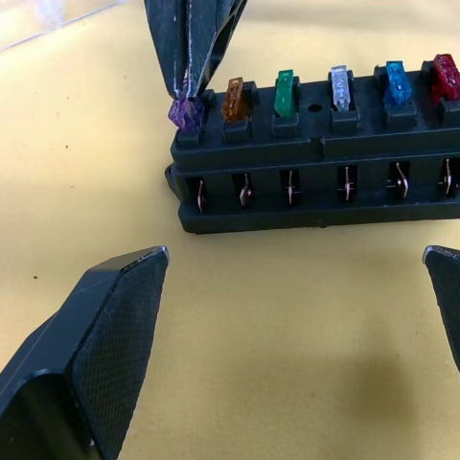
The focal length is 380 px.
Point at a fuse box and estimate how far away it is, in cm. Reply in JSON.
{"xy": [344, 149], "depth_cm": 11.2}
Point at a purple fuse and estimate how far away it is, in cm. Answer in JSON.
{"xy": [185, 112], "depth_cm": 11.2}
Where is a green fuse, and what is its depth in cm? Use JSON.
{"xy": [285, 98], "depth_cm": 11.5}
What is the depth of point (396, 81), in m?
0.113
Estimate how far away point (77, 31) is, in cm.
19.3
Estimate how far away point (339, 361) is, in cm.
10.4
